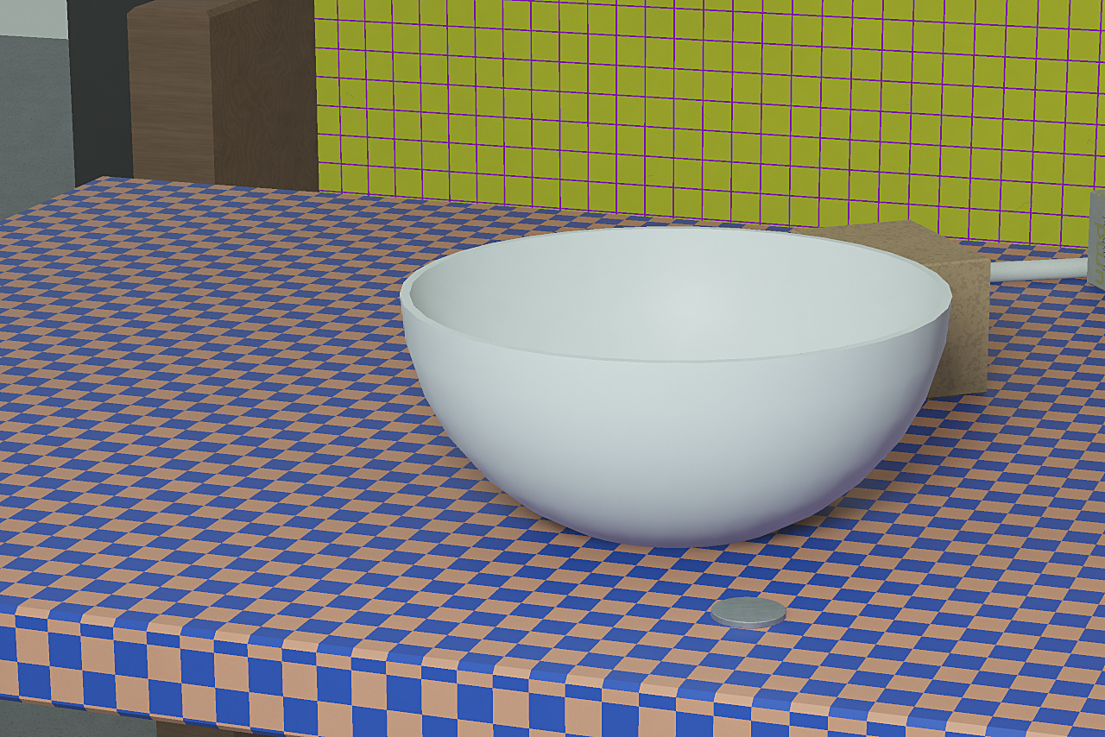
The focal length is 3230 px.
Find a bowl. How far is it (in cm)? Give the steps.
Position in the image: (675, 417)
Edges: (421, 383), (928, 391)
Apparent span = √((928 − 421)² + (391 − 383)²) = 507 px
Actual span ≈ 15.3 cm
Depth = focal length × actual span ÷ apparent span = 3230 × 15.3 ÷ 507 = 97.5 cm
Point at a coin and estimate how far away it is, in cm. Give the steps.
Position in the image: (748, 613)
Edges: (711, 613), (786, 613)
Apparent span = 786 − 711 = 75 px
Actual span ≈ 2.1 cm
Depth = focal length × actual span ÷ apparent span = 3230 × 2.1 ÷ 75 = 90.4 cm
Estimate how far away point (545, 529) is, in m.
1.006
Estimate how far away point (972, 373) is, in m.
1.145
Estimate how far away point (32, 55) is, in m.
6.156
